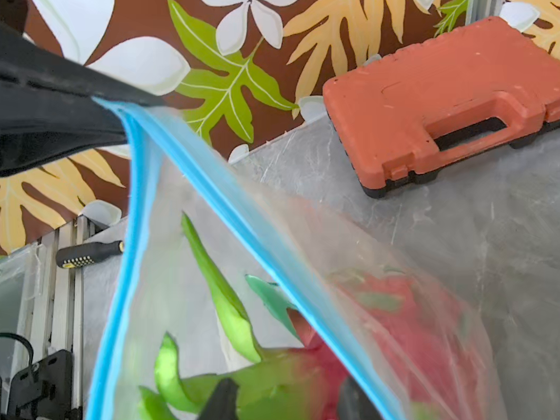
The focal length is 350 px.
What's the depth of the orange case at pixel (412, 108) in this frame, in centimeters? 43.8 centimeters
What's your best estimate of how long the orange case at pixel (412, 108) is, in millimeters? 269 millimeters
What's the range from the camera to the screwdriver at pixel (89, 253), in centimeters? 48.7 centimeters
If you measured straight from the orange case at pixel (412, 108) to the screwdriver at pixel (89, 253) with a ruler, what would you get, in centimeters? 46.3 centimeters
